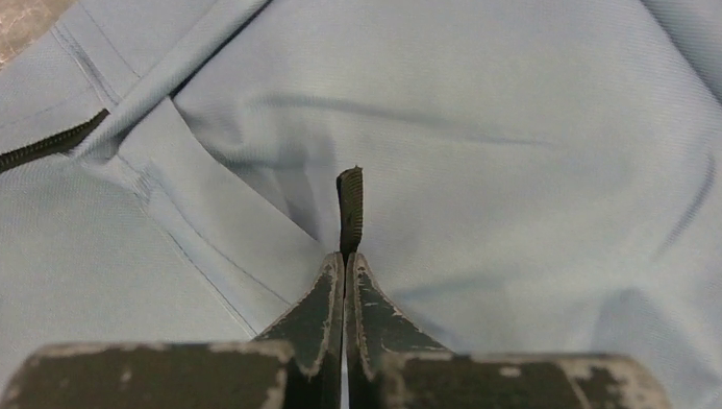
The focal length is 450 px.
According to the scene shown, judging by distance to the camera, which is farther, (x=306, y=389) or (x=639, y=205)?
(x=639, y=205)

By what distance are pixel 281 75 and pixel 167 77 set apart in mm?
45

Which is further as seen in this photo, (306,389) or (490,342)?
(490,342)

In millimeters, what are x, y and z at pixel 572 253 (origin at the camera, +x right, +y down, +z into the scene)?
(87, 20, 185)

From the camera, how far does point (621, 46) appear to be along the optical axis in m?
0.180

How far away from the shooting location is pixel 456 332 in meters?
0.189

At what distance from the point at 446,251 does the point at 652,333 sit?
0.299 ft

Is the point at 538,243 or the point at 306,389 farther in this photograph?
the point at 538,243

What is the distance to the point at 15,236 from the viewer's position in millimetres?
203

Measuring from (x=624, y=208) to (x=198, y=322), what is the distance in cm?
18.8

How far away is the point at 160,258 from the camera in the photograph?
20.3cm

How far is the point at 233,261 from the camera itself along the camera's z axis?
0.583ft

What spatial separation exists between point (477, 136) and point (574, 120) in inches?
1.53

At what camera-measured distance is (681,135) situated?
0.587 feet

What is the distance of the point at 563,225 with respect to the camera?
18.5cm

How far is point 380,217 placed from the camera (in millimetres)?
188

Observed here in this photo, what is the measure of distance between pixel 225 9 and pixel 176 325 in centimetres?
13.8

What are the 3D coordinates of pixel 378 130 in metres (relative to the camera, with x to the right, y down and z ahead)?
(0.007, -0.030, 0.187)

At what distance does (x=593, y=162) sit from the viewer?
183 millimetres

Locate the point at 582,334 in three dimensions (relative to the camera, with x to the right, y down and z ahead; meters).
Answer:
(0.093, 0.054, 0.189)

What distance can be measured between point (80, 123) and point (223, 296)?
0.091m
